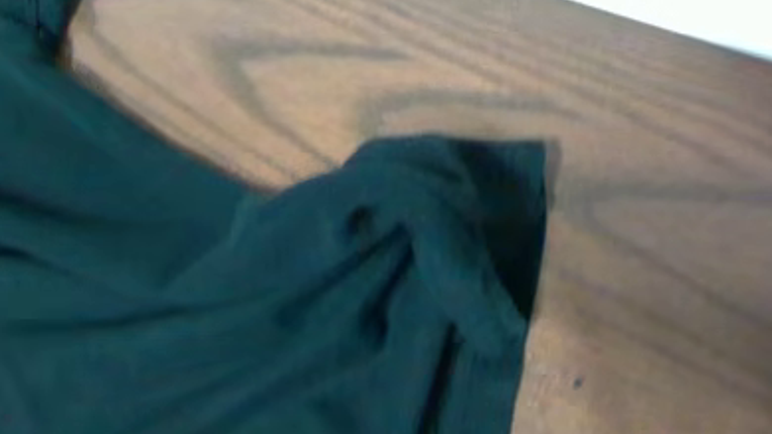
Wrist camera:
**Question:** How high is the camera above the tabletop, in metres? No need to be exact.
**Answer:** 0.28

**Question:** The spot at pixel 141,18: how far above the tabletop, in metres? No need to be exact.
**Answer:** 0.00

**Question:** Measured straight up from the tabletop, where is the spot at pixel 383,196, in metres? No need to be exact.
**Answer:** 0.07

